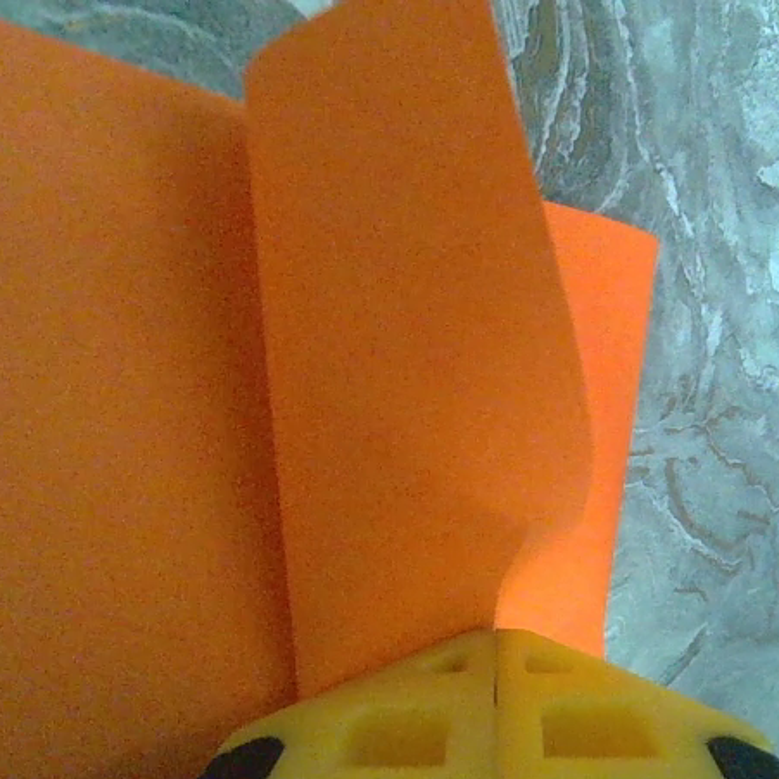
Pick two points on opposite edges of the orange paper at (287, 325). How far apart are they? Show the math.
True span ≈ 6.4 cm
Edges: (287, 37), (287, 702)
Span in pixels = 702 - 37 = 665 px
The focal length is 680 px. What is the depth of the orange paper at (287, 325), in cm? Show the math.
Depth = focal length * true span / span in pixels = 680 * 6.4 / 665 = 6.5 cm
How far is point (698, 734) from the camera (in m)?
0.06
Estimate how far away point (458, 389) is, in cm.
6.8
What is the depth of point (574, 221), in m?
0.09
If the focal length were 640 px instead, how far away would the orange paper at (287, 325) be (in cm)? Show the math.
Depth = focal length * true span / span in pixels = 640 * 6.4 / 665 = 6.2 cm
